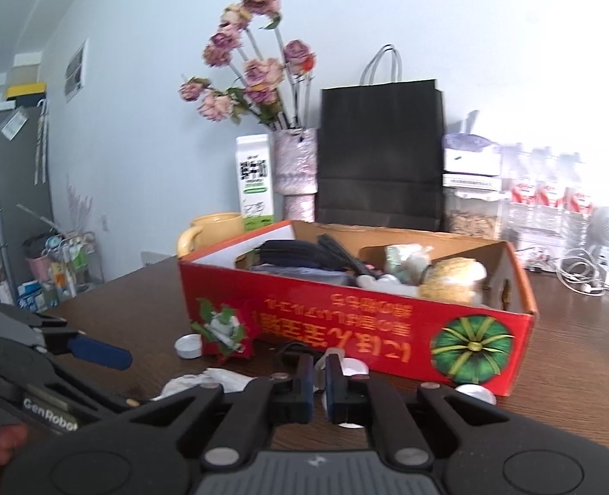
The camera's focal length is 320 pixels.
range offset the surface at column 180, row 68 behind the surface at column 482, row 228 - 18.8in
depth to the surface at column 196, row 437 - 2.5in
lens-to-surface at column 172, row 186 distance - 44.4in
the surface at column 388, row 73 vs the surface at column 229, row 187 nearer - the surface at column 388, row 73
the surface at column 432, row 133 z-depth - 20.7in
the surface at column 196, row 437 → the surface at column 180, row 68 length - 48.9in
